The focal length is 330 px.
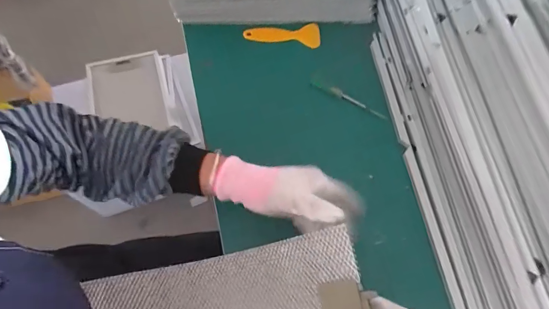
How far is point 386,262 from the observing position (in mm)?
432

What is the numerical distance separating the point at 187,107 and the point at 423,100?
765 millimetres

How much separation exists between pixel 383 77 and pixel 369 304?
36.9 cm

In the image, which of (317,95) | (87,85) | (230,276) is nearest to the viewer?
(230,276)

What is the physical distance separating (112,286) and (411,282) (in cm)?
36.7

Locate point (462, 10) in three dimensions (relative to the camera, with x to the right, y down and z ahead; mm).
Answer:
(250, -191, 444)

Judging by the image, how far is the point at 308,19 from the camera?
0.615 m

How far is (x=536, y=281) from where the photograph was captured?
35.0 cm

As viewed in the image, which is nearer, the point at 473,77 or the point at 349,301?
the point at 349,301

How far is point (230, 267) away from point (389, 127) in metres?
0.301

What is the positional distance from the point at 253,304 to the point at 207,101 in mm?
360

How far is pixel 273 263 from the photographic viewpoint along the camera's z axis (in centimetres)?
38.4

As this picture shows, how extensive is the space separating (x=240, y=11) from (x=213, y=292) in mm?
452

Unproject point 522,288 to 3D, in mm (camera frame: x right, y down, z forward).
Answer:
(267, 144, 359)

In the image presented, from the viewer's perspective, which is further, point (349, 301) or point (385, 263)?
point (385, 263)

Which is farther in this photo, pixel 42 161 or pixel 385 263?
pixel 385 263

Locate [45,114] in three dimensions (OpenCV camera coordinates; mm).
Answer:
(-226, -40, 330)

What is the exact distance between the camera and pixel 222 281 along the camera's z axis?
39.5 centimetres

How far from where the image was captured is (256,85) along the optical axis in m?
0.586

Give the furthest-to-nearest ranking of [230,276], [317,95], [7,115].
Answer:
1. [317,95]
2. [230,276]
3. [7,115]

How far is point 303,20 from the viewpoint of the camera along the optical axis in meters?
0.611

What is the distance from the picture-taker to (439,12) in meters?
0.470

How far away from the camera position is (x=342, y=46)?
0.567 meters
